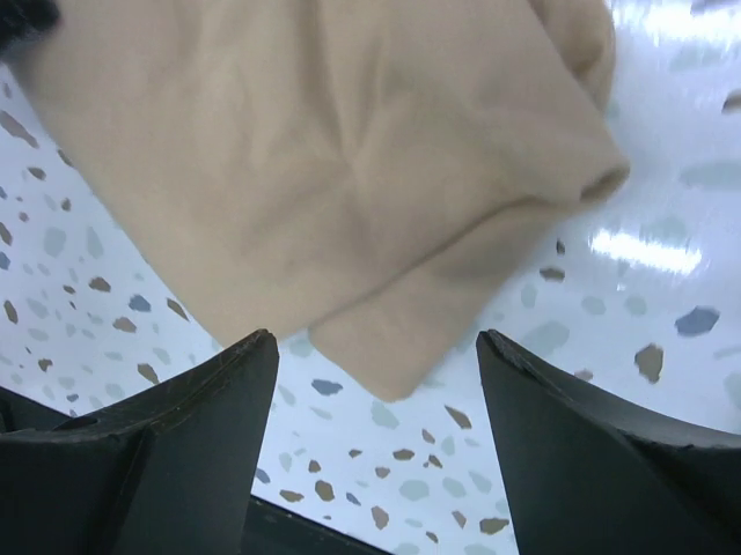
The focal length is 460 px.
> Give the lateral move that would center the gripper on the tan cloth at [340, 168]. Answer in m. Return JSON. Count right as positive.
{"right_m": -0.015}
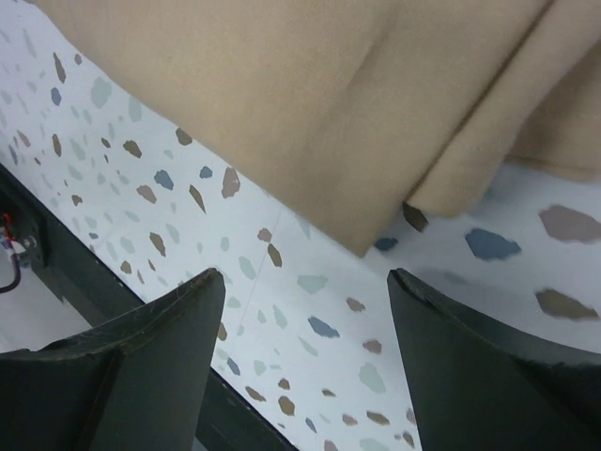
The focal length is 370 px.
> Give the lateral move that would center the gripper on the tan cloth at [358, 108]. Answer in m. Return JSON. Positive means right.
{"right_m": 0.017}
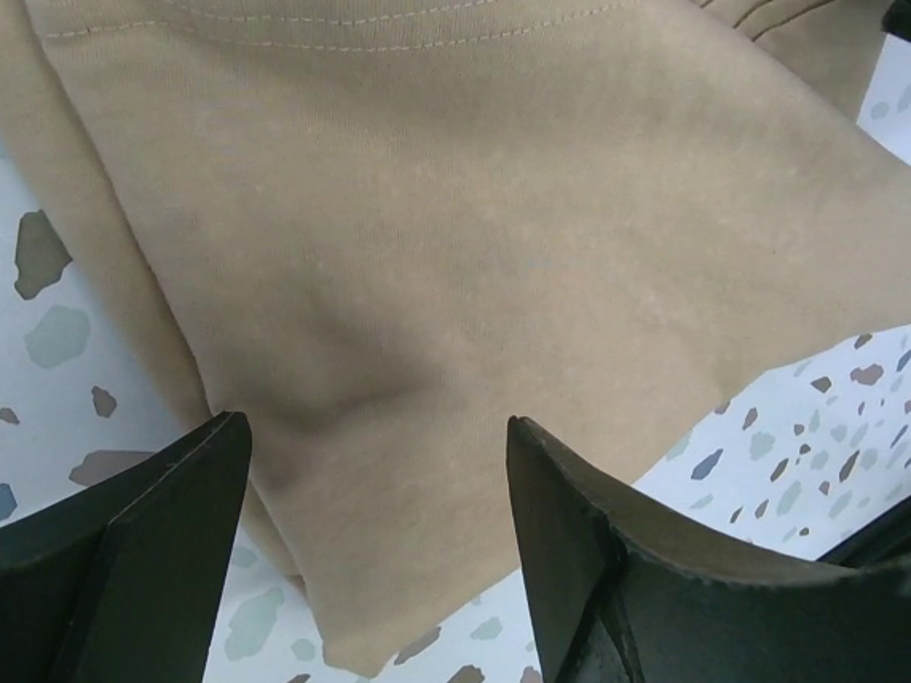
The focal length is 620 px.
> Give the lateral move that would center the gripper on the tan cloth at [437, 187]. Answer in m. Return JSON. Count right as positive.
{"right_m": 0.015}
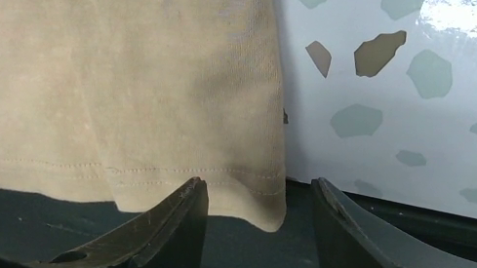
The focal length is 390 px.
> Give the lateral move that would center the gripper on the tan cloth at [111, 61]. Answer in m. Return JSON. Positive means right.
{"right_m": -0.060}
